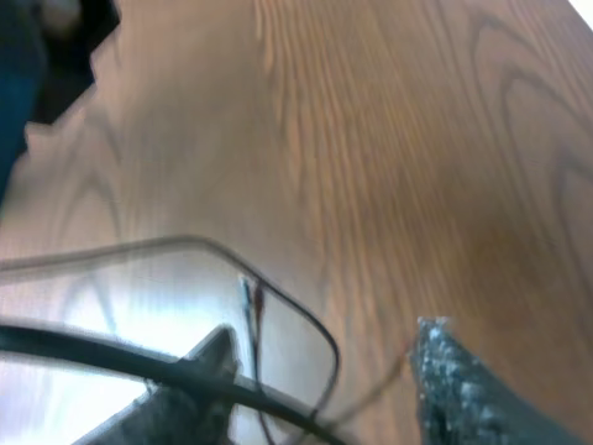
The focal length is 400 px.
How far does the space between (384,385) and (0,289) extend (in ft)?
1.273

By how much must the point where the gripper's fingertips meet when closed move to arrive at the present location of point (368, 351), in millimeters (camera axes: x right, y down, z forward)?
(54, 70, 227)

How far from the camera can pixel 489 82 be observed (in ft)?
1.328

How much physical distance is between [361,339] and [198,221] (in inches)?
7.68

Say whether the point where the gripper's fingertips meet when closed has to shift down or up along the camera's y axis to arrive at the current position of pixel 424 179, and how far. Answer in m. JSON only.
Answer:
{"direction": "up", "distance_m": 0.075}

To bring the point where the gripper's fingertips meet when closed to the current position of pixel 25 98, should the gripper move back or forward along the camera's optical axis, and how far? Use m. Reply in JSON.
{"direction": "back", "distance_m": 0.017}

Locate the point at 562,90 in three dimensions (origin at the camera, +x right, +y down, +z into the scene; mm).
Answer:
(267, -132, 384)

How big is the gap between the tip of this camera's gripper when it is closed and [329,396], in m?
0.244

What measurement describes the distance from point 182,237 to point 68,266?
12.1 centimetres

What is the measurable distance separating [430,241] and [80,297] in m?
0.334

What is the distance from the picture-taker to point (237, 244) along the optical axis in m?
0.386

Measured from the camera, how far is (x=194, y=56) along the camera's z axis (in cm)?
50.7

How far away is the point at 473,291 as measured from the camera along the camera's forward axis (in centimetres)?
32.4

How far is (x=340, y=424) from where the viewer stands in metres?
0.305

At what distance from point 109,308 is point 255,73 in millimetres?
299

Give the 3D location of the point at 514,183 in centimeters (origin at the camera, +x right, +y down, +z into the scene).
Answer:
(20.0, -3.6, 35.5)

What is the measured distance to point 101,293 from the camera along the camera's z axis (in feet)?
1.290

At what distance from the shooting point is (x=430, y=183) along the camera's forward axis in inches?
14.63

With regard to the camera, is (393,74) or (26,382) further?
(393,74)

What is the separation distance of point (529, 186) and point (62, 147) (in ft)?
1.669

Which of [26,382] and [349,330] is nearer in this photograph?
[349,330]

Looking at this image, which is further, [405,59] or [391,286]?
[405,59]

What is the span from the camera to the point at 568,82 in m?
0.387

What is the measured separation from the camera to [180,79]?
493mm

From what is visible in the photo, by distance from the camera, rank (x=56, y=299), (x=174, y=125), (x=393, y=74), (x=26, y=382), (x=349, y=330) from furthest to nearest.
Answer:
(x=174, y=125) > (x=393, y=74) > (x=56, y=299) > (x=26, y=382) > (x=349, y=330)

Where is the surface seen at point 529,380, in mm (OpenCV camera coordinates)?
(175, 118, 290)

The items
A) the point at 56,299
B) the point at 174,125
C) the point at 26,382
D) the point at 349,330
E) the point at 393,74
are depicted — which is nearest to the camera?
the point at 349,330
